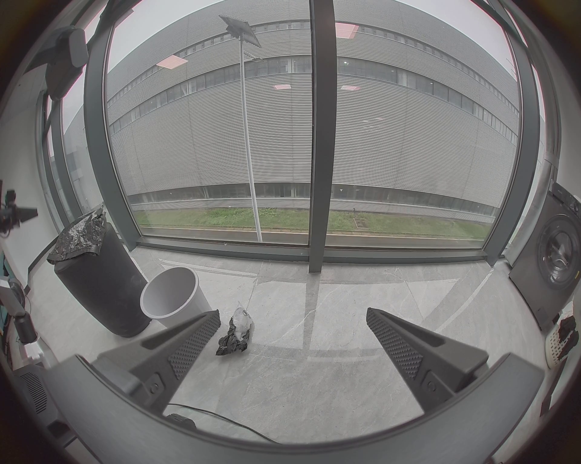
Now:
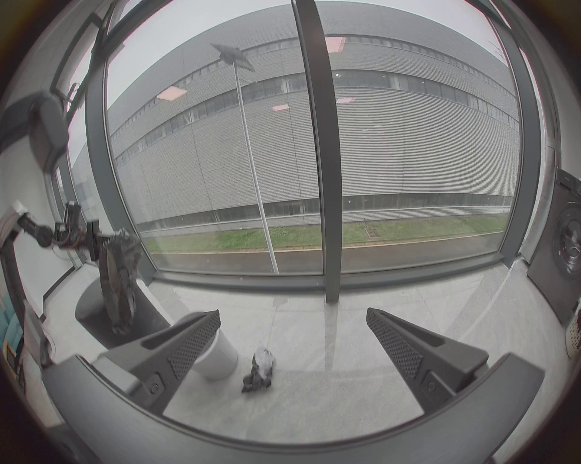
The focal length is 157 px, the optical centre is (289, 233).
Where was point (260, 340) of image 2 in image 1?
[239, 302]
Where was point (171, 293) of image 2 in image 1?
[153, 257]
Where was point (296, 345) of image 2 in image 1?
[275, 311]
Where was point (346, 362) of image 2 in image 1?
[325, 331]
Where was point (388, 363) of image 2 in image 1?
[366, 336]
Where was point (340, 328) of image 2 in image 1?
[320, 297]
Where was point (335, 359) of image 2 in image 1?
[313, 327]
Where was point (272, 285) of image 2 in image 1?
[256, 252]
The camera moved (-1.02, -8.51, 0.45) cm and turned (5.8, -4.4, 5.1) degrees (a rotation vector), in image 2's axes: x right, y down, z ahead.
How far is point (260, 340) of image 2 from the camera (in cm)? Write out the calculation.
Match in image 1: (239, 302)
Lens distortion: too large to triangulate
Depth ≈ 63.1 cm
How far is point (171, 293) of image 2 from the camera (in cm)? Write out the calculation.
Match in image 1: (153, 257)
Lens distortion: too large to triangulate
Depth ≈ 94.3 cm
